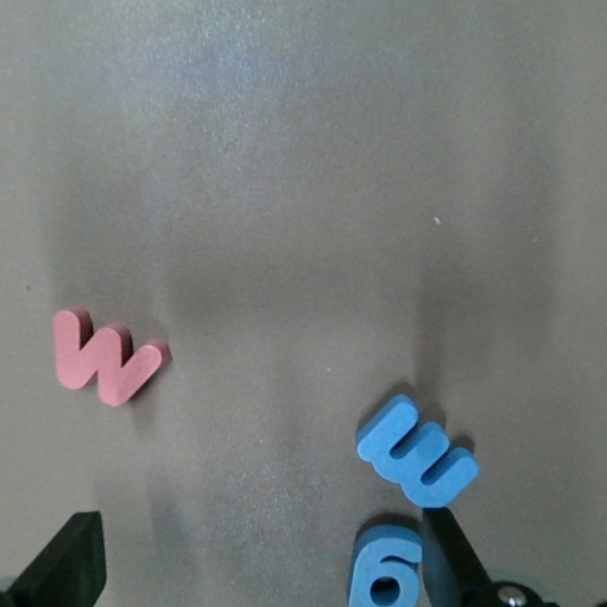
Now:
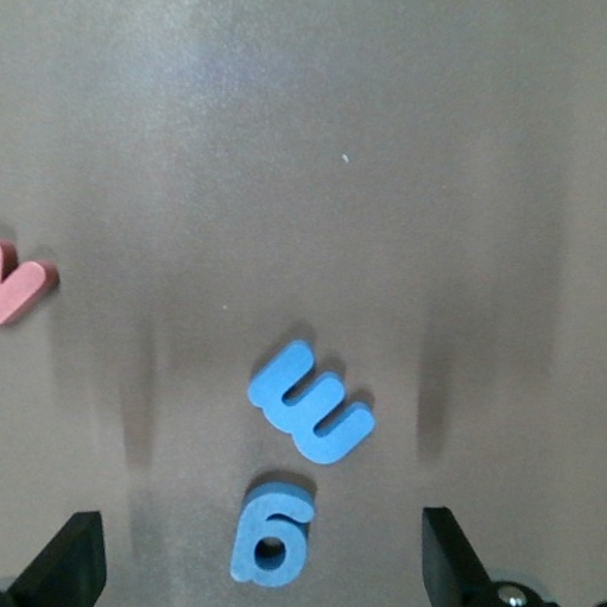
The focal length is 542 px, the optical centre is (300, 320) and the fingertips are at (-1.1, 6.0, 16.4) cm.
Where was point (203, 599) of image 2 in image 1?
out of view
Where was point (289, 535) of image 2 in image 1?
[402, 574]
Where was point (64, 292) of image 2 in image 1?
[178, 368]
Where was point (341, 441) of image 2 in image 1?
[447, 487]
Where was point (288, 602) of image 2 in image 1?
out of view
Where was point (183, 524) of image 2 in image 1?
[300, 568]
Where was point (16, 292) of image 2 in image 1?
[136, 374]
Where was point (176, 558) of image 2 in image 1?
[295, 598]
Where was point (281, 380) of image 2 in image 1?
[388, 436]
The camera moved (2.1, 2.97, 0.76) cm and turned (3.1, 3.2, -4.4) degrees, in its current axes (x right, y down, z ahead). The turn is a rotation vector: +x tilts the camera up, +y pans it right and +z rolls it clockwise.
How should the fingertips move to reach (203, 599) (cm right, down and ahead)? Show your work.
In image 1: out of view, so can't triangulate
Depth ≈ 18.1 cm
Right of the camera = (x − centre x) × depth / focal length = (203 − 300) × 18.1 / 542 = -3.2 cm
Down from the camera = (y − centre y) × depth / focal length = (599 − 320) × 18.1 / 542 = 9.3 cm
Offset = (right, down, depth) − fingertips = (-3.2, 9.3, 18.1) − (-1.1, 6.0, 16.4) = (-2.1, 3.3, 1.7) cm
Between the fingers? no
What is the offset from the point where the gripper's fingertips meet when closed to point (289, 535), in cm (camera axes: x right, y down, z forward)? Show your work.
In image 1: (402, 574)
Lens distortion: small
Without the rotation = (402, 574) rotated by (-3.1, -3.2, 4.4) degrees = (352, 615)
Parallax in y = 615 − 535 = 80 px
Pixels from centre = 615 − 320 = 295 px
Depth = (focal length × move down − pixels from centre × move ahead) / parallax = (542 × 2.97 − 295 × 0.76) / 80 = (1609.74 − 224.2) / 80 = 1385.54 / 80 = 17.3 cm
Right of the camera = (x − centre x) × depth / focal length = (289 − 300) × 17.3 / 542 = -0.4 cm
Down from the camera = (y − centre y) × depth / focal length = (535 − 320) × 17.3 / 542 = 6.9 cm
Offset = (right, down, depth) − fingertips = (-0.4, 6.9, 17.3) − (-1.1, 6.0, 16.4) = (0.7, 0.9, 0.9) cm
Between the fingers? maybe
